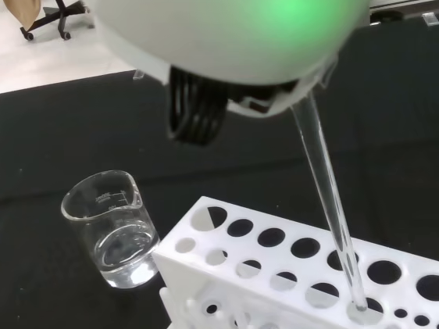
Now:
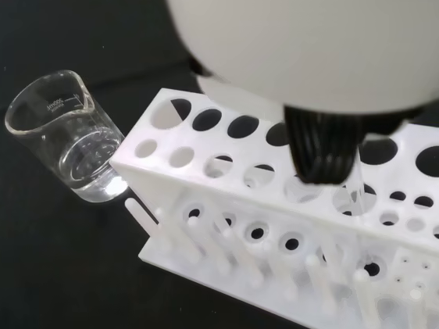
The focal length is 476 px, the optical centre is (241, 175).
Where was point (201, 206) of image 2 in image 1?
[218, 303]
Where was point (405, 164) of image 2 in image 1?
[407, 287]
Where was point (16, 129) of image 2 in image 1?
[70, 214]
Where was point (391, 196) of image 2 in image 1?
[395, 312]
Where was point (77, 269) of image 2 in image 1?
out of view
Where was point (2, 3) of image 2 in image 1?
[51, 99]
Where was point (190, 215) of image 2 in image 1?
[207, 310]
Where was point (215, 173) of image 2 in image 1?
[244, 274]
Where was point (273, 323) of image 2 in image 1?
out of view
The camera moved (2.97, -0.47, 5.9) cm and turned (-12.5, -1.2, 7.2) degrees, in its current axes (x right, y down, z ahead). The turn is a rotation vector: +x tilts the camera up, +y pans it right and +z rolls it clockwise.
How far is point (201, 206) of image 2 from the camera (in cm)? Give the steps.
In image 1: (218, 303)
Lens distortion: small
Corrected for the turn = (218, 303) rotated by (12.5, 1.2, -7.2) degrees = (238, 198)
Disparity in x = 238 - 201 = 37 px
Pixels from centre = 238 - 241 = -3 px
Depth = (focal length * move right - pixels from centre * move ahead) / disparity = (476 * 2.97 - (-3) * 5.9) / 37 = (1413.72 - (-17.7)) / 37 = 1431.42 / 37 = 38.7 cm
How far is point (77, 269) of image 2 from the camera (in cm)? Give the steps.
In image 1: out of view, so can't triangulate
Depth ~ 39.2 cm
